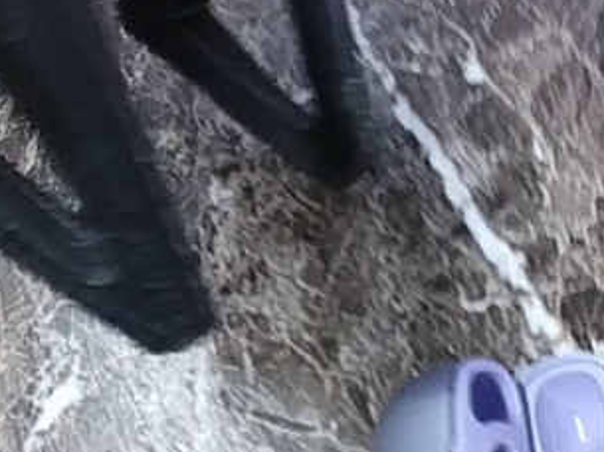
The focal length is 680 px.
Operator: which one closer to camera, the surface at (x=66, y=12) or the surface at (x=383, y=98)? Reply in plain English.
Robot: For the surface at (x=66, y=12) versus the surface at (x=383, y=98), closer to the camera is the surface at (x=66, y=12).
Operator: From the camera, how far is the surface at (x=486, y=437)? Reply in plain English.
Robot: The z-distance from the camera to the surface at (x=486, y=437) is 4.9 inches.
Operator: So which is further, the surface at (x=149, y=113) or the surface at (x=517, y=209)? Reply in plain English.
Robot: Of the two, the surface at (x=149, y=113) and the surface at (x=517, y=209), the farther is the surface at (x=149, y=113).
